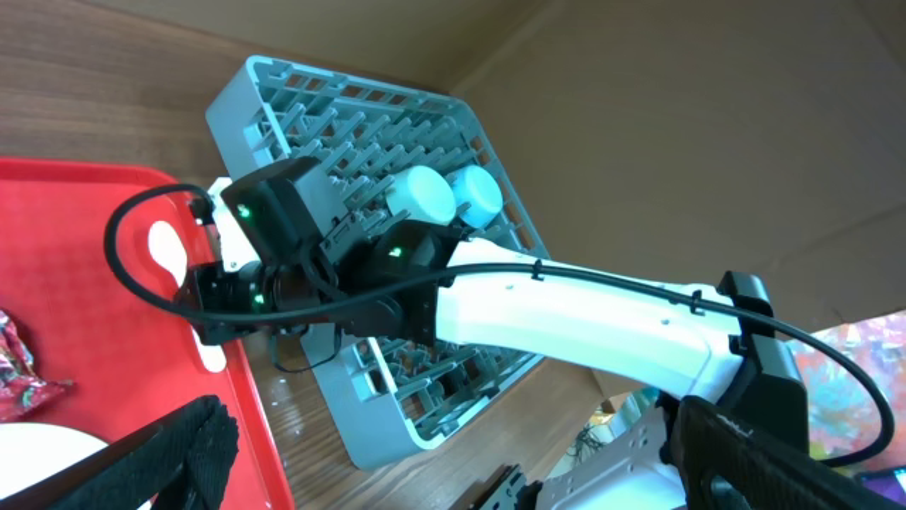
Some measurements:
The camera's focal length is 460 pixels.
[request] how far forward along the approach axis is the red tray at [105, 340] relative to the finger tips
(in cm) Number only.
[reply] 24.5
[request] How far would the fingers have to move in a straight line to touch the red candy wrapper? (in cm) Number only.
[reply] 38.2
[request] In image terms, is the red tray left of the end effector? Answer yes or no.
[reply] yes
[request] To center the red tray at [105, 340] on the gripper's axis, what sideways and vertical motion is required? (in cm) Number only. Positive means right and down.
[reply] [-29.7, 16.3]
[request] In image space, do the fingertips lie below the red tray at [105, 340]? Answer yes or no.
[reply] yes
